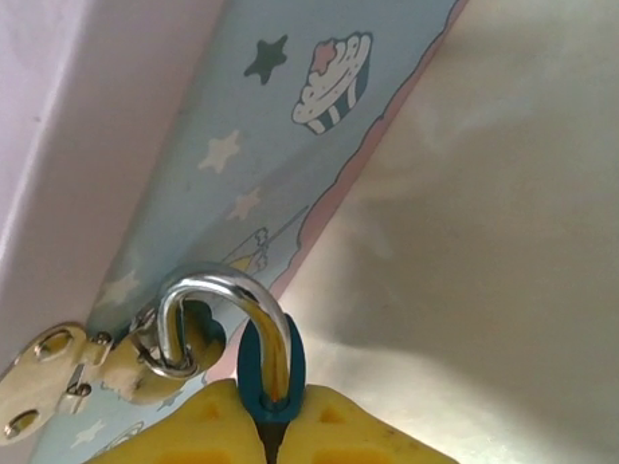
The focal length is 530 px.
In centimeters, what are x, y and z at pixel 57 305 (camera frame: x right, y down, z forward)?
(-3.2, 0.9, 6.4)

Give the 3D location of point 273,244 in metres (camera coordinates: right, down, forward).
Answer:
(-0.007, 0.002, 0.101)

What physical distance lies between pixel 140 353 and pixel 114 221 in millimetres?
31

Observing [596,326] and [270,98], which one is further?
[596,326]

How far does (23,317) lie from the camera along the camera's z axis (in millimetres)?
61

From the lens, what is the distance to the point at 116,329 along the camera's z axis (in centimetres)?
7.8

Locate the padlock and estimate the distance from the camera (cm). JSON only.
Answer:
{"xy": [271, 369], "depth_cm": 8.3}

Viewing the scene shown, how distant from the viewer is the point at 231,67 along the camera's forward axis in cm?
6.0

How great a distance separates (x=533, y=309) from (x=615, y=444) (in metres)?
0.025

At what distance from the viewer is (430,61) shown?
0.100 m

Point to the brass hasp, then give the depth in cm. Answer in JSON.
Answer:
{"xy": [43, 382], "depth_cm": 7.2}

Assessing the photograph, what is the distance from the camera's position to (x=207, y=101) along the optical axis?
61mm

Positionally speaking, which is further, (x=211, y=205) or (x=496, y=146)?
(x=496, y=146)

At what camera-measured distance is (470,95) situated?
0.320ft

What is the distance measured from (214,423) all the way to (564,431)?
61 mm

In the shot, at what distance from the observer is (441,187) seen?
102mm

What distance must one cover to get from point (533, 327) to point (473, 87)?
0.145 ft

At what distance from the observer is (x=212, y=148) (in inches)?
2.65
